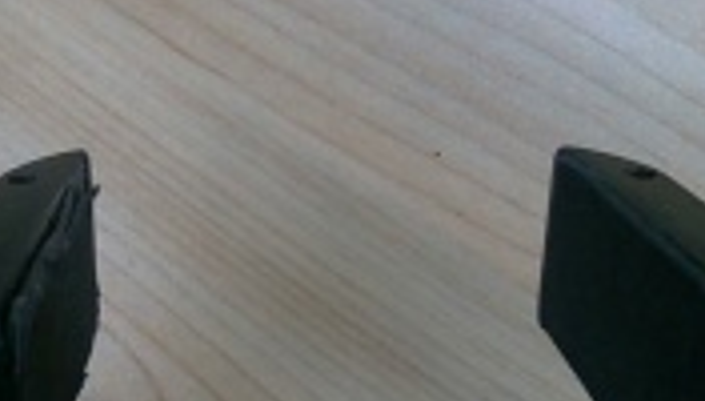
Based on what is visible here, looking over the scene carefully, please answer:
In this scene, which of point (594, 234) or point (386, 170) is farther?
point (386, 170)

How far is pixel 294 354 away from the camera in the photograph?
0.16m

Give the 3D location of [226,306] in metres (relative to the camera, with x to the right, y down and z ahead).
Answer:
(-0.023, 0.019, 0.156)

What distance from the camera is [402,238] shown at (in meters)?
0.16

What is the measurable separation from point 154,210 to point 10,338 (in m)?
0.09

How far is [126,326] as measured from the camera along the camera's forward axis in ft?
0.51

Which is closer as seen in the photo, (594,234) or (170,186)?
(594,234)

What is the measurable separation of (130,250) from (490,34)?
0.08 metres

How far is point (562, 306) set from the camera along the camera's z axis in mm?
110

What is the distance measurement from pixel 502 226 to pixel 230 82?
5.6cm

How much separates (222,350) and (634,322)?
0.280ft

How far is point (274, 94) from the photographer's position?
15.7 centimetres

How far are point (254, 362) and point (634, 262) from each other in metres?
0.09

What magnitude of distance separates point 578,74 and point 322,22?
4.8 cm

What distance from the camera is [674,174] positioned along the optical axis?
0.17 metres

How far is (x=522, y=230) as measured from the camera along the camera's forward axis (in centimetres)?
16.3

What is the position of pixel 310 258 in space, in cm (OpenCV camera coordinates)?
(-0.8, 1.0, 15.8)

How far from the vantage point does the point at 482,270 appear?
0.16 m

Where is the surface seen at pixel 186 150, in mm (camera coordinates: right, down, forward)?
(-30, -9, 155)

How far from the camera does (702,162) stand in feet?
0.55
